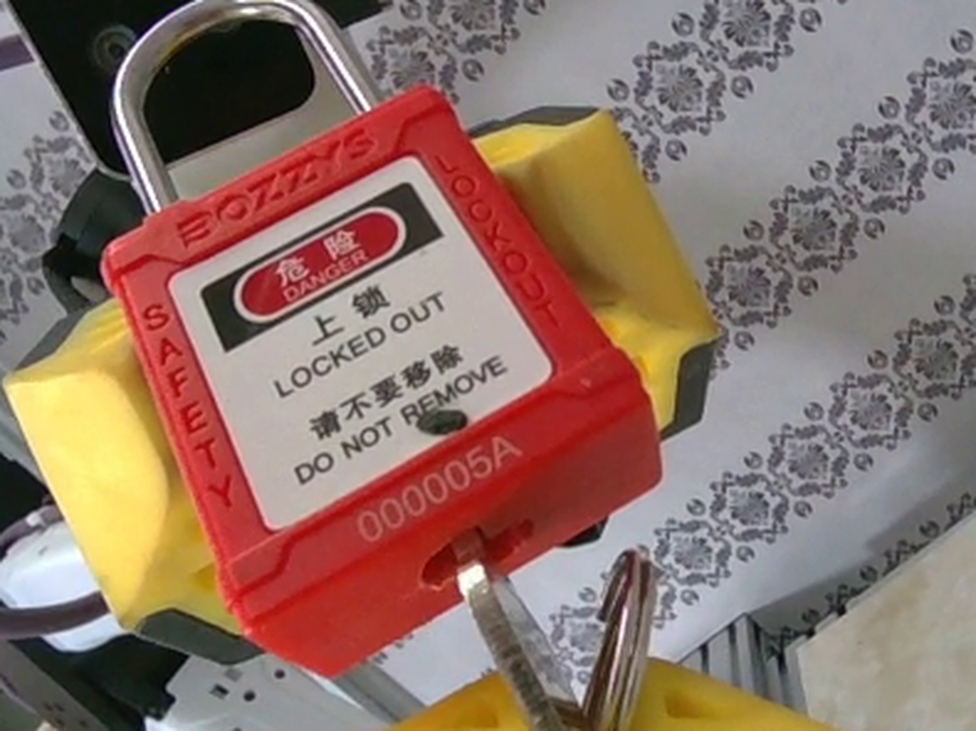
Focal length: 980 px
Query: Moving from the steel shackle at x=151, y=183 to the padlock at x=386, y=381, does the horizontal pixel coordinate increase?
Result: yes
Query: If a scanner read the photo column by column starting from the left, which would it reach first: the padlock at x=386, y=381 or the steel shackle at x=151, y=183?
Result: the steel shackle
